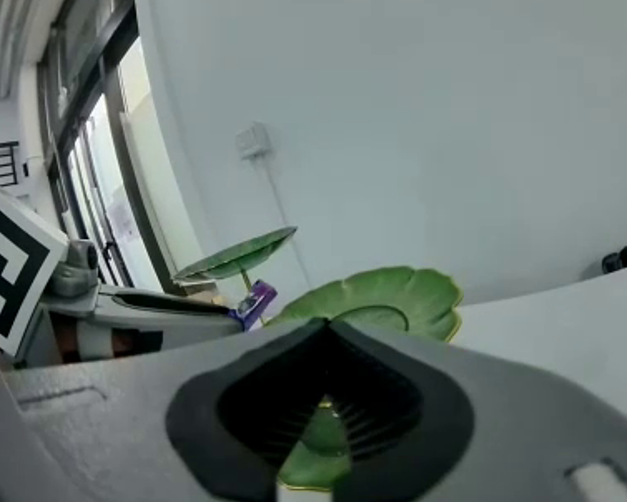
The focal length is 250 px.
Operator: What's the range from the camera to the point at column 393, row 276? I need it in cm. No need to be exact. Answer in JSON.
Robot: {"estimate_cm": 29}
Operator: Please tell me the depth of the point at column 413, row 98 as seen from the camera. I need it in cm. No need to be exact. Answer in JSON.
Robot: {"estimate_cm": 44}
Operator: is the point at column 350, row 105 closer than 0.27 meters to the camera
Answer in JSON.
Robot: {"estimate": false}
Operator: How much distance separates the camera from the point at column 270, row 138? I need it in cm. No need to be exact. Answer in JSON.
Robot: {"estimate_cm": 62}
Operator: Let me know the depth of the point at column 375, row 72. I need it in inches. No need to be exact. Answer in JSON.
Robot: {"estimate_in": 18}
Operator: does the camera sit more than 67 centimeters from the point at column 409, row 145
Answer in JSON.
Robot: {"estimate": false}
